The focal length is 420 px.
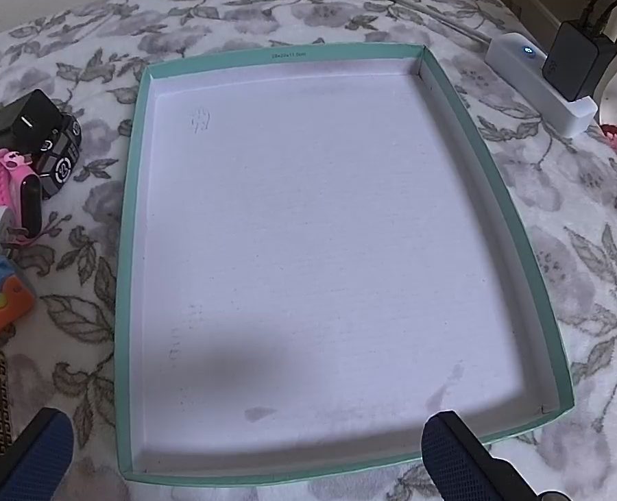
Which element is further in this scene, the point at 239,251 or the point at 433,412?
the point at 239,251

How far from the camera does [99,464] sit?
18.1 centimetres

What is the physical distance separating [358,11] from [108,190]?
0.310m

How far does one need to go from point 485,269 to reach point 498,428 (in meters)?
0.095

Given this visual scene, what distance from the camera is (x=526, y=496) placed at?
67 millimetres

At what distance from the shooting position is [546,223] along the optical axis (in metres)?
0.270

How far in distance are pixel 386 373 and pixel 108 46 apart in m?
0.392

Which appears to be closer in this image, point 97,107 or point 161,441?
point 161,441

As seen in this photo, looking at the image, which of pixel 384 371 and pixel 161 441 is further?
pixel 384 371

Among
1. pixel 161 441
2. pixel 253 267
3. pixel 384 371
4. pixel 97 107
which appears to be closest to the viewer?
pixel 161 441

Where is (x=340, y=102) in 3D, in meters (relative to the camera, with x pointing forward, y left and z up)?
(0.313, -0.027, 0.114)

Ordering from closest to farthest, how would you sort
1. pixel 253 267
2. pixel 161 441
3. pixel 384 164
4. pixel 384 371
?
pixel 161 441 < pixel 384 371 < pixel 253 267 < pixel 384 164

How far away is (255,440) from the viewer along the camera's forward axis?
19.3cm

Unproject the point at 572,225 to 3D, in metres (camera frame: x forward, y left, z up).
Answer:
(0.271, -0.199, 0.022)

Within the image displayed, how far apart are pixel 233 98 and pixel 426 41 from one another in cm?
20.4

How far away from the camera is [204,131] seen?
11.55 inches

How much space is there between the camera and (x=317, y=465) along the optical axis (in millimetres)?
189

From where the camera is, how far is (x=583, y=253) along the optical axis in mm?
259

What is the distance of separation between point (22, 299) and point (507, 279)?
0.298 metres

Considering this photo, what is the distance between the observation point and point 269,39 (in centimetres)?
35.9

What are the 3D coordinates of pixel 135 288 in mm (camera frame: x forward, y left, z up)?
(224, 98, -21)

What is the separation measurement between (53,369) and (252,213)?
0.507 feet

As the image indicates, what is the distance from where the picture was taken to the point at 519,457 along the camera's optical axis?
19.3 centimetres
